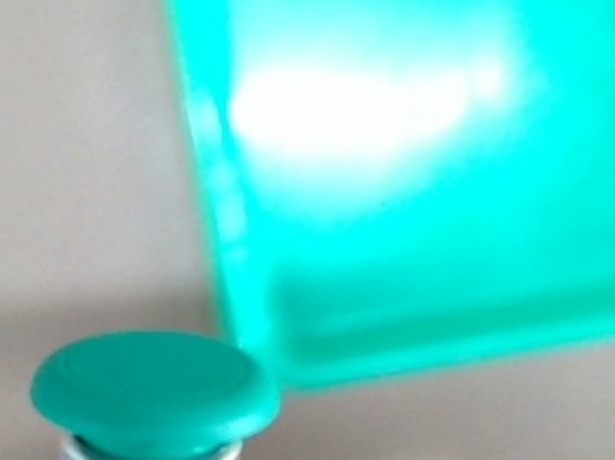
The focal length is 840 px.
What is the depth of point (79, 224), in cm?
36.3
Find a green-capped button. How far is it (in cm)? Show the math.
Location: (153, 400)
Endpoints: (33, 401), (279, 401)
Apparent size = 279 - 33 = 246 px
Physical size ≈ 3.9 cm
Distance from the camera = focal length × physical size / apparent size = 840 × 3.9 / 246 = 13.3 cm
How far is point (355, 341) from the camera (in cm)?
35.2
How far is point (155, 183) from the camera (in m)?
0.36
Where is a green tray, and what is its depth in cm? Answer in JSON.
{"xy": [500, 16], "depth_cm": 35.2}
